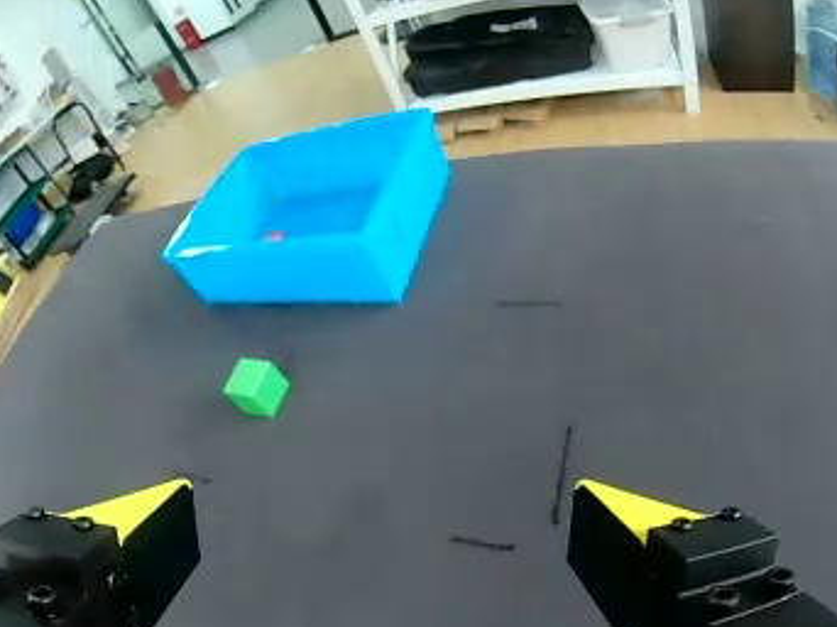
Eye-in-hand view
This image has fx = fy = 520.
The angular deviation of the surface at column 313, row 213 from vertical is 86°.
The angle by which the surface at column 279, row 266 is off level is 87°.
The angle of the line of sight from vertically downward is 45°.
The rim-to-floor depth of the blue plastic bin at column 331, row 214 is 0.07 meters.
